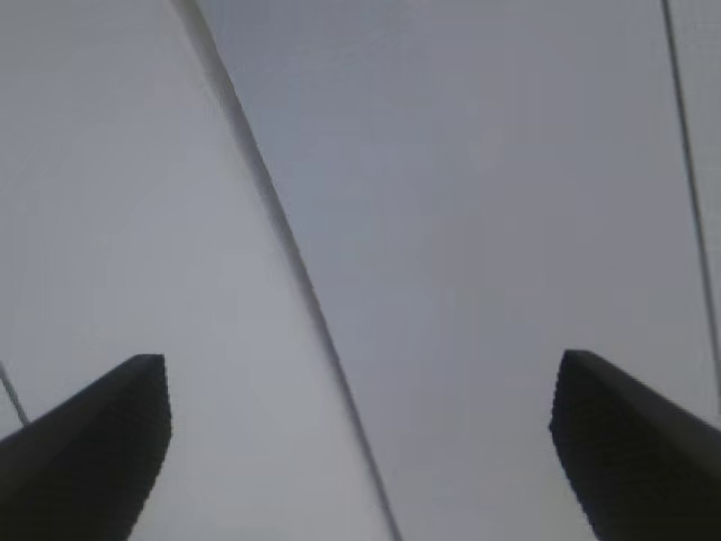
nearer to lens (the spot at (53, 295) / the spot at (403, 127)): the spot at (53, 295)
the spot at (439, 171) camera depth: 46.7 centimetres
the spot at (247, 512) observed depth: 45.5 centimetres
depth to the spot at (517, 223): 49.4 centimetres
